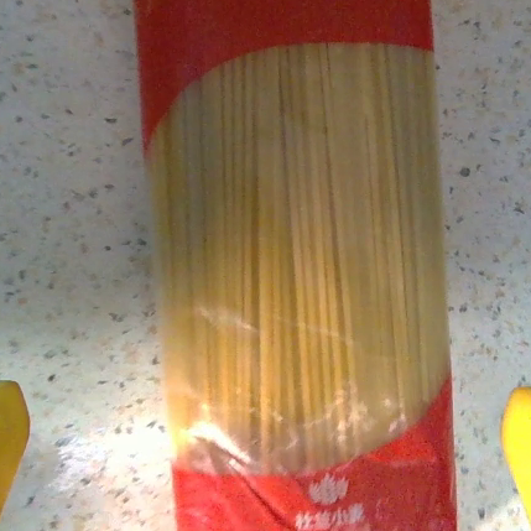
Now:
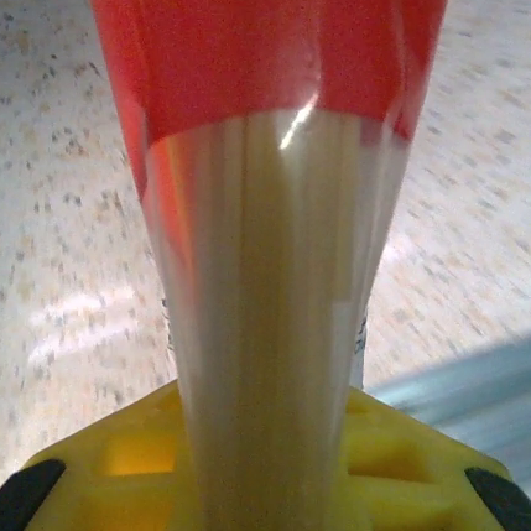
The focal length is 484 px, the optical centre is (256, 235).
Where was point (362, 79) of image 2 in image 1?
moved
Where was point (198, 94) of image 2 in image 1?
moved
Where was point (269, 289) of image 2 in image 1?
moved
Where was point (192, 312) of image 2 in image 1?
moved
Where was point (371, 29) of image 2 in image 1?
moved
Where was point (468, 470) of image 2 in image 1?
on the gripper
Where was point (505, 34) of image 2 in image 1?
out of view
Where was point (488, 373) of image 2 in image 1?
out of view
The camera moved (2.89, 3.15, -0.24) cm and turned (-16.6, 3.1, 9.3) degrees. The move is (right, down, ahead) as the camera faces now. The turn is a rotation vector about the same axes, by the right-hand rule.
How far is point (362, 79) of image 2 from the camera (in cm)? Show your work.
Same point in image 1: it moved, so can't triangulate
Depth ≈ 5.4 cm
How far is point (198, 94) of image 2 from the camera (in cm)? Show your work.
Same point in image 1: it moved, so can't triangulate
Depth ≈ 5.2 cm
